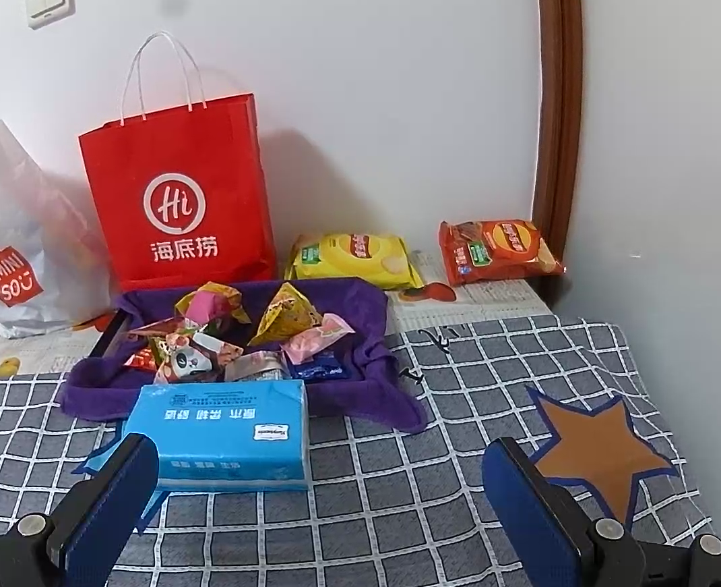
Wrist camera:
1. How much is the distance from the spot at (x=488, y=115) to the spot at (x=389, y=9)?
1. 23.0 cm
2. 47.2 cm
1. 23.0 cm
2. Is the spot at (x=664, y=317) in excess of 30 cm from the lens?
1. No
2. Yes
2. Yes
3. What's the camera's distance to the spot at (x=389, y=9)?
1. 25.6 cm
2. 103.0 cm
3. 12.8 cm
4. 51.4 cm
4. 51.4 cm
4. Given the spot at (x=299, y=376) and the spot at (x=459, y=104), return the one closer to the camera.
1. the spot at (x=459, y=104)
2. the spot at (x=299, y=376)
2. the spot at (x=299, y=376)
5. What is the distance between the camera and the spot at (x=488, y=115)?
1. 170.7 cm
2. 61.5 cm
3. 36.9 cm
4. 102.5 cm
2. 61.5 cm
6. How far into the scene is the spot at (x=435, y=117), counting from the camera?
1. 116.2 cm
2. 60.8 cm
2. 60.8 cm
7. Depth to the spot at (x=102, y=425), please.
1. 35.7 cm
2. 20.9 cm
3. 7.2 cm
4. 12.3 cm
1. 35.7 cm
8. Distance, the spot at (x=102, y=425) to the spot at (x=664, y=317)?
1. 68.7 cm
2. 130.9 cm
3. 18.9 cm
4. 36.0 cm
1. 68.7 cm
